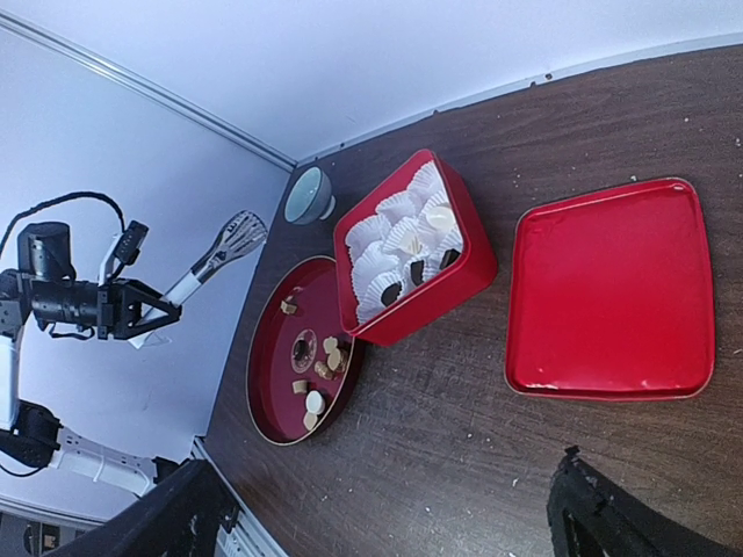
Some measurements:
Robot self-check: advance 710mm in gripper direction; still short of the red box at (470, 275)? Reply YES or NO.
NO
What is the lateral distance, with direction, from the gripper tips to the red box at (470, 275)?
right: 89mm
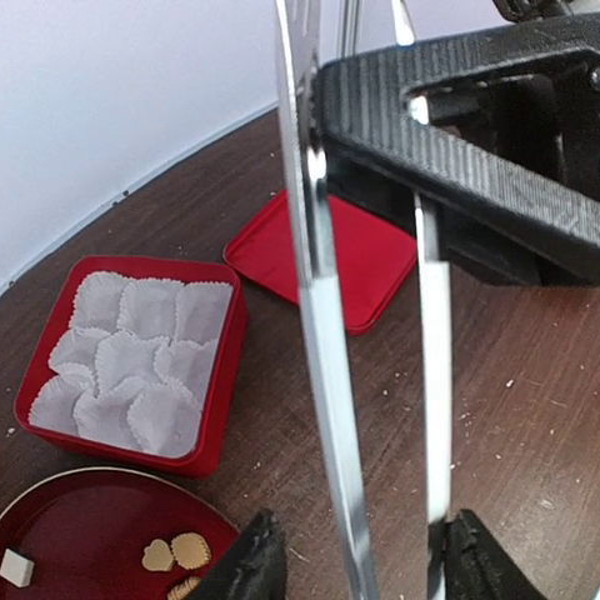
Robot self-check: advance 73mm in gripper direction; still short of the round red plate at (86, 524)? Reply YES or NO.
YES
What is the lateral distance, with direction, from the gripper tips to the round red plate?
left: 236mm
